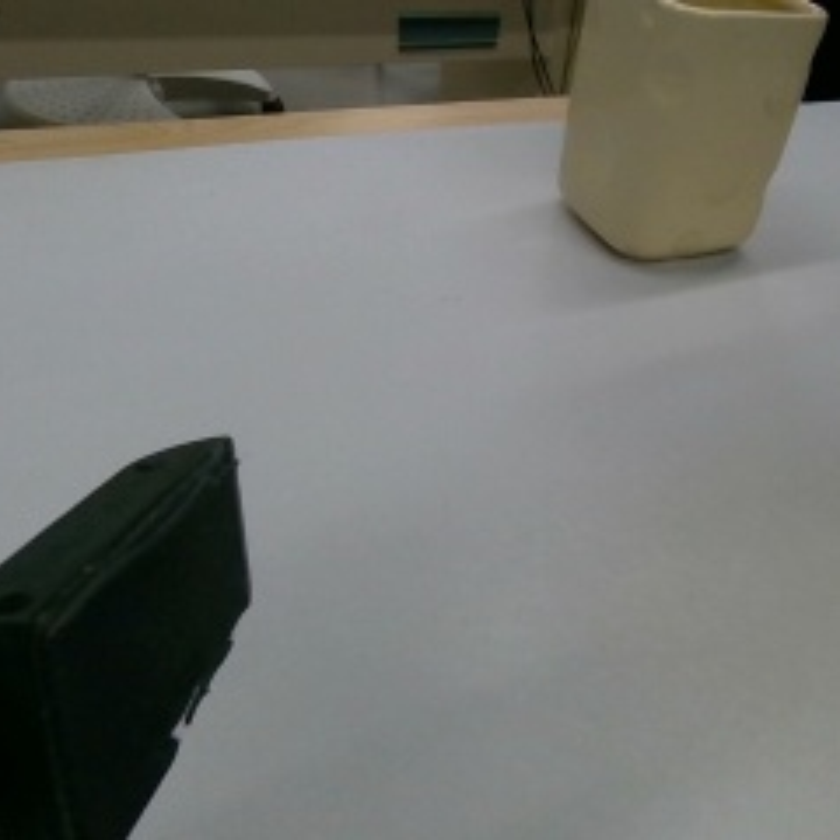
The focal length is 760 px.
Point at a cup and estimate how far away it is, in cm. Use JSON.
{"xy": [684, 120], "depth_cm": 30.8}
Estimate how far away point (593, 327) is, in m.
0.31
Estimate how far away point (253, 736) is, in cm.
17.2
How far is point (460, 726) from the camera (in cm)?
17.9
